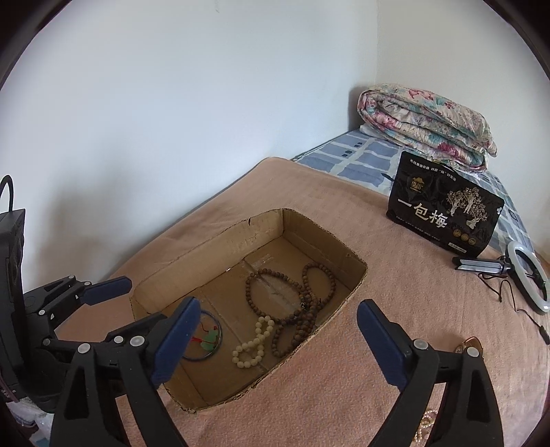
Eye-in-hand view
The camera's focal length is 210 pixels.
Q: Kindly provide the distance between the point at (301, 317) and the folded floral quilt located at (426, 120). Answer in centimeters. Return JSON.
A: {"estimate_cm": 102.1}
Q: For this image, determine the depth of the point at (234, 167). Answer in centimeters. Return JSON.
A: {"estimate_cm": 49.1}
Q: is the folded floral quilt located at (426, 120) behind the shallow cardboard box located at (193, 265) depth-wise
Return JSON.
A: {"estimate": true}
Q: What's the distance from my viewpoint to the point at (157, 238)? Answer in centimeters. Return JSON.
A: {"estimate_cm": 36.4}
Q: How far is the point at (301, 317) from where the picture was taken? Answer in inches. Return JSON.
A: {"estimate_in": 9.8}
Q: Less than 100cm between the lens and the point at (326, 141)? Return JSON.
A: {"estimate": true}
